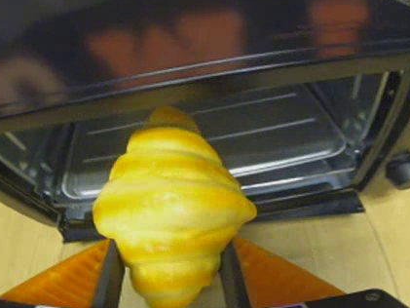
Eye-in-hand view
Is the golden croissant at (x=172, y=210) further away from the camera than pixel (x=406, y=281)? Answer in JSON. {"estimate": false}
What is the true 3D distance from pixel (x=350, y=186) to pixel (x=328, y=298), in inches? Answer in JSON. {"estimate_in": 8}
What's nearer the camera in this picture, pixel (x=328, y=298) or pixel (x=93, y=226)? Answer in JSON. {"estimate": "pixel (x=328, y=298)"}
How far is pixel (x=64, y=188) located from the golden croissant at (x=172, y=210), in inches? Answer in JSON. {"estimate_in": 7}
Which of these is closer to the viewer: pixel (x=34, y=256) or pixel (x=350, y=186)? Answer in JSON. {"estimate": "pixel (x=350, y=186)"}
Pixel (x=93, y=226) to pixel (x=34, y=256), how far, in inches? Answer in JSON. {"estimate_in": 4}
